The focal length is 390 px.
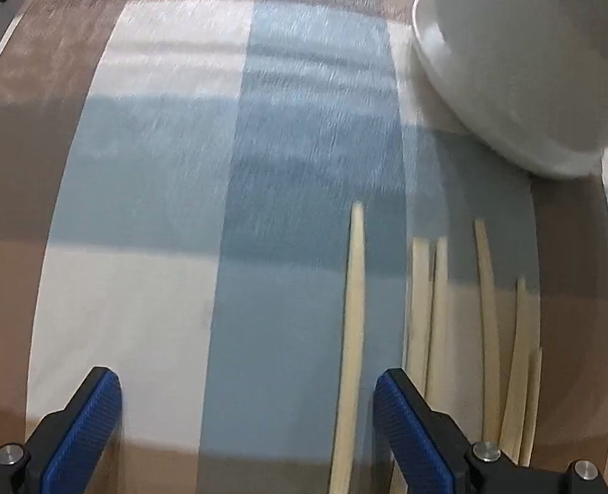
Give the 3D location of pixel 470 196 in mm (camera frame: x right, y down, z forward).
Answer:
(67, -21, 144)

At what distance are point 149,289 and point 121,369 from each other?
0.092 ft

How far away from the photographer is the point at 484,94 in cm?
13.1

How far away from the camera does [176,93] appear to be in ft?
0.450

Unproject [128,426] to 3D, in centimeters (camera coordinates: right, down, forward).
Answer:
(-5.5, 5.7, 10.4)

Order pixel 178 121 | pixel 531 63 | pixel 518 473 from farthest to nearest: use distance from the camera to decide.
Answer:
1. pixel 178 121
2. pixel 531 63
3. pixel 518 473

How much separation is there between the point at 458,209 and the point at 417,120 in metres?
0.040

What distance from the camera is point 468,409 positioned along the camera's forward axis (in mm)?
122

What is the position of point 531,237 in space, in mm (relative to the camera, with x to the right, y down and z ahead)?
(98, -6, 145)

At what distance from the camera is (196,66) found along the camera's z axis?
0.465 ft

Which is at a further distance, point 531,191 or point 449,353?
point 531,191

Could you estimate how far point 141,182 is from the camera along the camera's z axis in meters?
0.126

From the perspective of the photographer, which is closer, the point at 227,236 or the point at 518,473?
the point at 518,473

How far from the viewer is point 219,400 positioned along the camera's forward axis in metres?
0.112

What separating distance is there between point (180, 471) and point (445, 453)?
0.267 ft

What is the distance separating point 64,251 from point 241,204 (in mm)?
64

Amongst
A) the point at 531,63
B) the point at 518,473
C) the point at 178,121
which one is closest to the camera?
the point at 518,473

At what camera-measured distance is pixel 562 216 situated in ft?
0.497

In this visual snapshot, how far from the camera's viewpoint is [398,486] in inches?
4.40

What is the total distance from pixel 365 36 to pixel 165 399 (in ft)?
0.560

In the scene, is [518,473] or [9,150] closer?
[518,473]

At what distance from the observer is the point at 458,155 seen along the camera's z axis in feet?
0.487

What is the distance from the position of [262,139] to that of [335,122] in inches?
1.14
